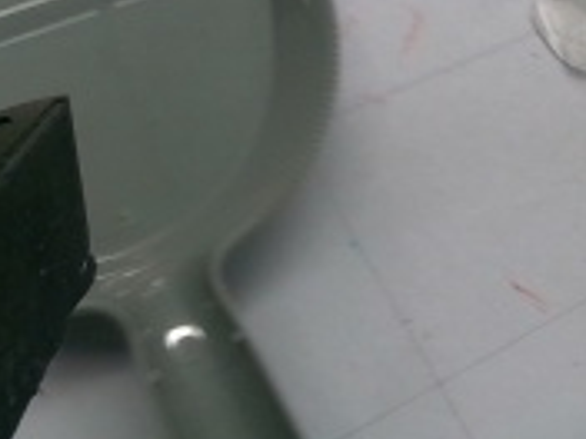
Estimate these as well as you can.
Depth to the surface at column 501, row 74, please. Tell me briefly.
The camera is 9.9 inches from the surface at column 501, row 74.
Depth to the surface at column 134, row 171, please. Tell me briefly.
The camera is 9.0 inches from the surface at column 134, row 171.
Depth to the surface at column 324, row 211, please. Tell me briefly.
The camera is 9.0 inches from the surface at column 324, row 211.
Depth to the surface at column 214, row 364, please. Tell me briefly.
The camera is 7.0 inches from the surface at column 214, row 364.
